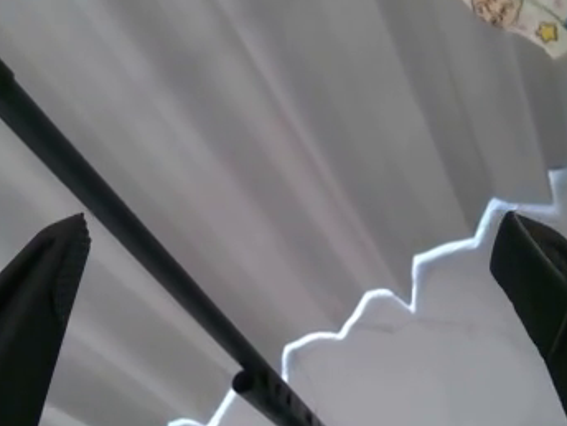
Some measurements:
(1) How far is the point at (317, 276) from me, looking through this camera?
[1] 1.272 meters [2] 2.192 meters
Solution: 1
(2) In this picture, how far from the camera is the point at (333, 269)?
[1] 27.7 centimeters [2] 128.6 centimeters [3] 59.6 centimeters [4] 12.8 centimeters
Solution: 2
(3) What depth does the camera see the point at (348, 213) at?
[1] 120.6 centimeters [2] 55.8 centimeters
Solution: 1
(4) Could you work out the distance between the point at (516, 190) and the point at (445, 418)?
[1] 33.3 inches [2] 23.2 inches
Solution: 2
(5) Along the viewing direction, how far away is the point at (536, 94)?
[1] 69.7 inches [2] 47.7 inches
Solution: 2
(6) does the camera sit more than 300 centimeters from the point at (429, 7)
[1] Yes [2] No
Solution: 2
